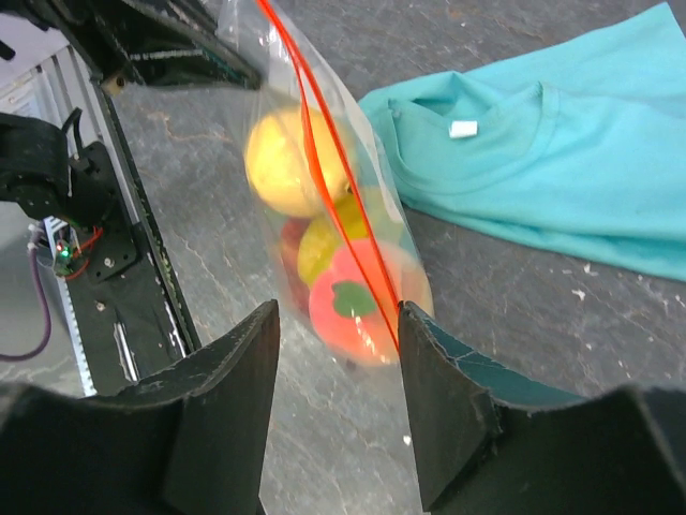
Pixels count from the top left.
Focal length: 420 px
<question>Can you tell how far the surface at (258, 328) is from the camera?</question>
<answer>around 113 mm</answer>
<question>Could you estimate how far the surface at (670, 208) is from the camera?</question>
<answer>around 346 mm</answer>
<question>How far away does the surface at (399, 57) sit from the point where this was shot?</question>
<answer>around 493 mm</answer>
